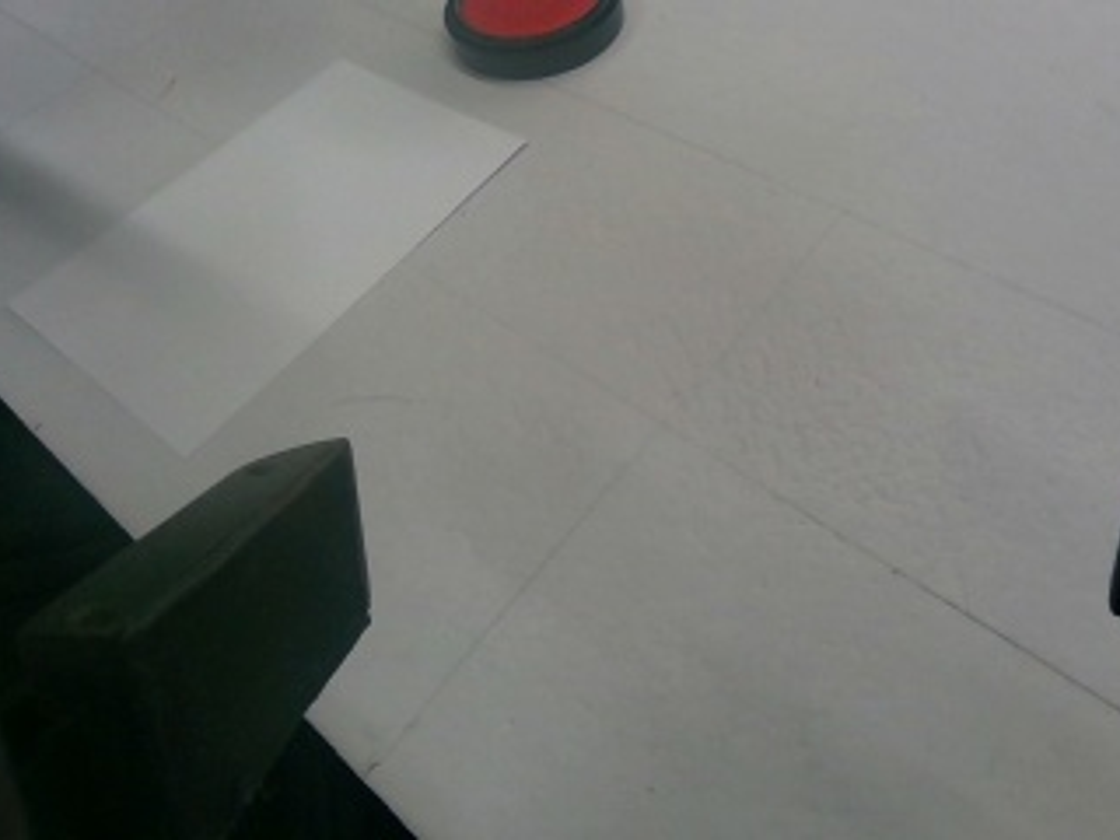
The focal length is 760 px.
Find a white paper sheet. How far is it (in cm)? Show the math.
Location: (190, 302)
Endpoints: (98, 380), (411, 93)
Apparent size = √((411 − 98)² + (380 − 93)²) = 425 px
Real size ≈ 14.5 cm
Depth = focal length × real size / apparent size = 760 × 14.5 / 425 = 25.9 cm
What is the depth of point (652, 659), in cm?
17.2
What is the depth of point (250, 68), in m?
0.305
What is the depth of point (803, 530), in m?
0.183
